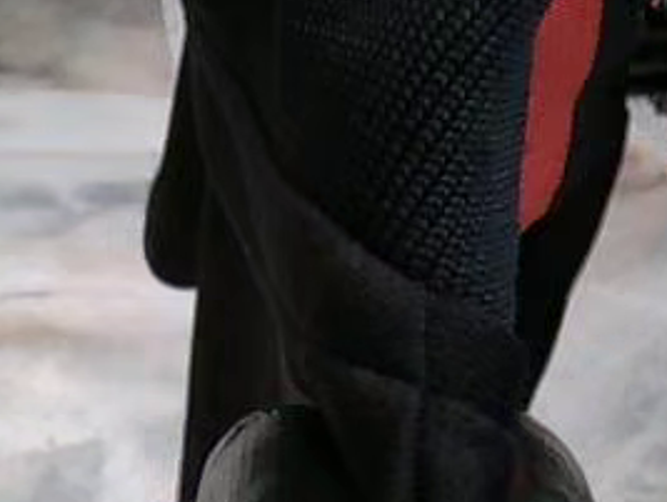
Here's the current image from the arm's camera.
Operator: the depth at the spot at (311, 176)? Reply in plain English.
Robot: Relative to the camera, the spot at (311, 176) sits at a depth of 7.5 cm.
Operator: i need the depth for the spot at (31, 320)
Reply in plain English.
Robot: The depth of the spot at (31, 320) is 108.4 cm.
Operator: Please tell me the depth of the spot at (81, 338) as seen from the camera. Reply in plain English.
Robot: The camera depth at the spot at (81, 338) is 107.3 cm.
